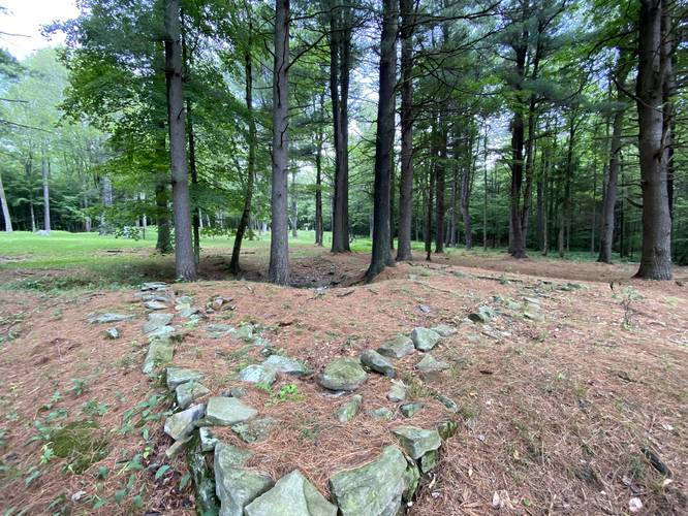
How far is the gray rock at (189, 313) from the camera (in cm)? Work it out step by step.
Edge pixels: (177, 314), (197, 311)
True size ≈ 26.4 cm
Apparent size = sqrt((197 - 177)^2 + (314 - 311)^2) = 20 px
Focal length ≈ 300 px
Depth = focal length * true size / apparent size = 300 * 26.4 / 20 = 396.0 cm
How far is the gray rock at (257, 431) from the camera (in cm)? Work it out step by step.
Edge pixels: (235, 434), (277, 421)
True size ≈ 25.5 cm
Apparent size = sqrt((277 - 235)^2 + (434 - 421)^2) = 44 px
Depth = focal length * true size / apparent size = 300 * 25.5 / 44 = 173.9 cm
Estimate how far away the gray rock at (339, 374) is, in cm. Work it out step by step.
Edge pixels: (318, 375), (367, 375)
True size ≈ 37.9 cm
Apparent size = 367 - 318 = 49 px
Depth = focal length * true size / apparent size = 300 * 37.9 / 49 = 232.0 cm
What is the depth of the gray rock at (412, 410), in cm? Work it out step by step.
Edge pixels: (399, 409), (423, 406)
True size ≈ 16.0 cm
Apparent size = sqrt((423 - 399)^2 + (409 - 406)^2) = 24 px
Depth = focal length * true size / apparent size = 300 * 16.0 / 24 = 200.0 cm
